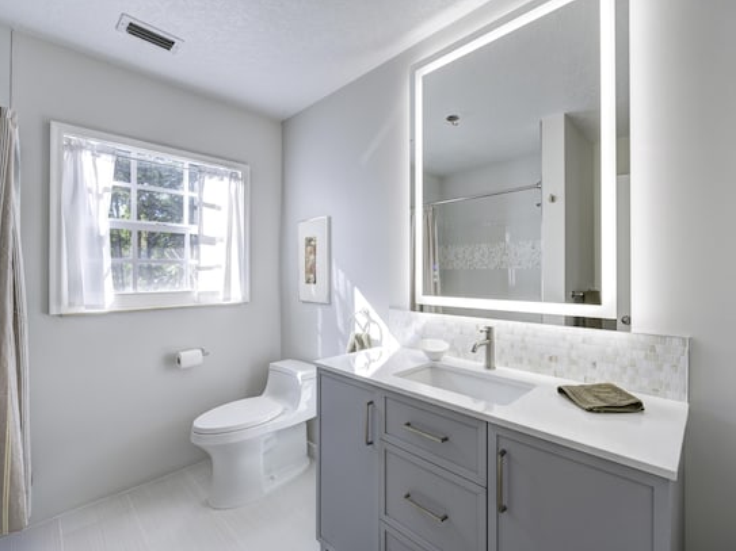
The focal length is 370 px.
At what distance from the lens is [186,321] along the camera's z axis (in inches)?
99.4

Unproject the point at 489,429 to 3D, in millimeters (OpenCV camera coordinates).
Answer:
(358, 450, 1048)

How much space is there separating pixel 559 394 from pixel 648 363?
316 millimetres

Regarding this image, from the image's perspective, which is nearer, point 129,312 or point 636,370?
point 636,370

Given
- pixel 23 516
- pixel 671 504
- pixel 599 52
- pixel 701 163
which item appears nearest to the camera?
pixel 671 504

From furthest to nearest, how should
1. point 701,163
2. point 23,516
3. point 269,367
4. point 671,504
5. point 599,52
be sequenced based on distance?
point 269,367, point 23,516, point 599,52, point 701,163, point 671,504

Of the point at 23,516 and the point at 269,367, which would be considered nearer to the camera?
the point at 23,516

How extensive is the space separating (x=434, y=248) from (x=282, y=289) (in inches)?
59.3

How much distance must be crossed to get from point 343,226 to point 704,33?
6.06 ft

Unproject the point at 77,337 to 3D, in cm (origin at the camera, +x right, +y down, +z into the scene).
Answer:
(-160, 35, 213)

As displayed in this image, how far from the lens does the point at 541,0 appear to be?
1.44 metres

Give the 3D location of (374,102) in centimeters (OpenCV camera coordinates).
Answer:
(5, -104, 220)

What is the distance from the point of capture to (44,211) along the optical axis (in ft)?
6.71

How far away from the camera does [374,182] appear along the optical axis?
2.20 meters

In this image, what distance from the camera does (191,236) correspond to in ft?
8.49

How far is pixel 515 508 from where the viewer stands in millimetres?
993

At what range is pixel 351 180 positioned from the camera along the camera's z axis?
7.73 ft

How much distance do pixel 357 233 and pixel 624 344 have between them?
1.54m

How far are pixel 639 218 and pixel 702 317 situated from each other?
1.22 feet

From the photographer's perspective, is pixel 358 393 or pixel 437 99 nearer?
pixel 358 393

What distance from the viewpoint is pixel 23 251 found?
6.51 feet

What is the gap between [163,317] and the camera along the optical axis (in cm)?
243

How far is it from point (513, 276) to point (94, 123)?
2.43m
